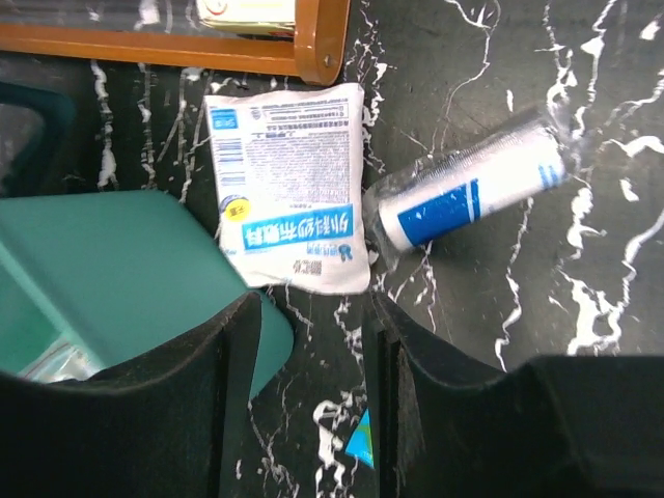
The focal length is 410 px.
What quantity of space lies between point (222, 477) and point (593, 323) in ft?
0.642

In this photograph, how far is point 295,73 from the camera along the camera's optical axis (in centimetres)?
20.2

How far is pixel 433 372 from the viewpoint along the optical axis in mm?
72

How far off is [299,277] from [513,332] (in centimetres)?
12.2

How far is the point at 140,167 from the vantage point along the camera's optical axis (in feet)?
0.921

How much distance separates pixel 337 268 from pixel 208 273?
75mm

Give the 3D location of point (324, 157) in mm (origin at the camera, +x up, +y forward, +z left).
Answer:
(50, 214, 4)

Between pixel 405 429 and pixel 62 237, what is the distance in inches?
7.00

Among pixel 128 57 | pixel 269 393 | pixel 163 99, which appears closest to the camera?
pixel 128 57

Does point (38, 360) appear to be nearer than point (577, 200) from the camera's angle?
No

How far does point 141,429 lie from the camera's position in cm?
5.2

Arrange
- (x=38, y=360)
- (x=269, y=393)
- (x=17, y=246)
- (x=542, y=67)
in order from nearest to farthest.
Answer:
(x=17, y=246), (x=542, y=67), (x=269, y=393), (x=38, y=360)

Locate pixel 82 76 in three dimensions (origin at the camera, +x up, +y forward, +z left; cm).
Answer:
(12.3, 28.1, 17.4)

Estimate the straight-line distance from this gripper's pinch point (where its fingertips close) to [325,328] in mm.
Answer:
114

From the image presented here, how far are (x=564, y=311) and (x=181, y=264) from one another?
206 mm

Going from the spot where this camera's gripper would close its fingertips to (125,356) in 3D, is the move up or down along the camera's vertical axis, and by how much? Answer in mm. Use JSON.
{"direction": "down", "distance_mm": 25}

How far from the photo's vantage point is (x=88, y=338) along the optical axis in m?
0.156

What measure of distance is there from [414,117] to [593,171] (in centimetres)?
9.0

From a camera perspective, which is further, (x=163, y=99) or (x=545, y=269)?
(x=163, y=99)

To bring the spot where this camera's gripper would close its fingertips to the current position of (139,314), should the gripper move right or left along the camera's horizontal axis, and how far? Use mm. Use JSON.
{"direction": "left", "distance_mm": 79}

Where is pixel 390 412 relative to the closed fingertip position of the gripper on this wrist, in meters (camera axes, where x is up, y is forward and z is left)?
(-0.018, -0.061, -0.021)

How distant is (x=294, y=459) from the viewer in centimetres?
29.0

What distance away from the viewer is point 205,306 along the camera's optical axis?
0.216 metres

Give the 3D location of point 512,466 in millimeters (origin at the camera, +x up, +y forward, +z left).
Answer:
(-22, 41, -18)

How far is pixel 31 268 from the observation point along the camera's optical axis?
0.161m

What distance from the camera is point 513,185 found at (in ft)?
0.591
